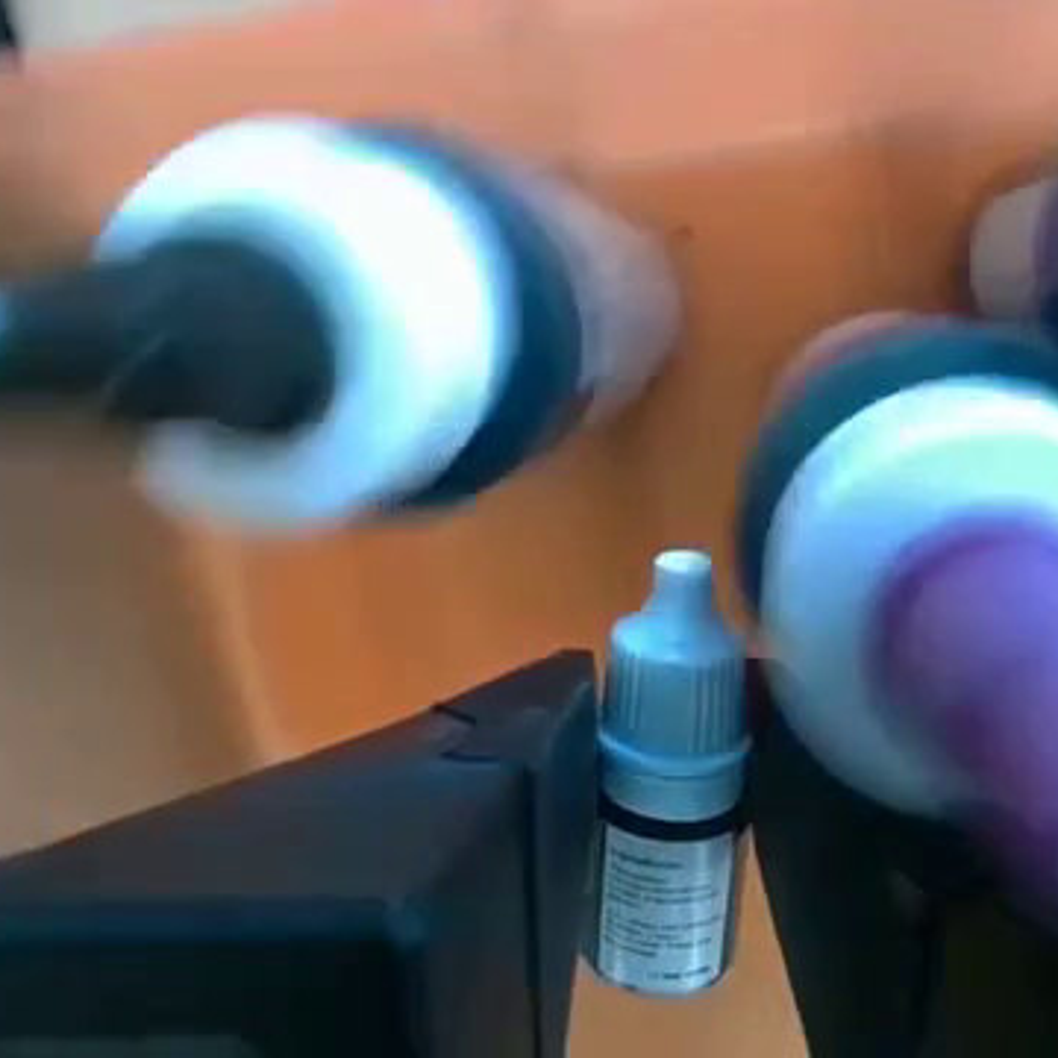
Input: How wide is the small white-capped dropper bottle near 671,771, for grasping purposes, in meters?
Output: 0.014 m
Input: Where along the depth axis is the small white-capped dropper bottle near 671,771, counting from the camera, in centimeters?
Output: 9.2 cm
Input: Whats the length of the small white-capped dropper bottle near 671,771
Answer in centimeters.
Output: 4.6 cm
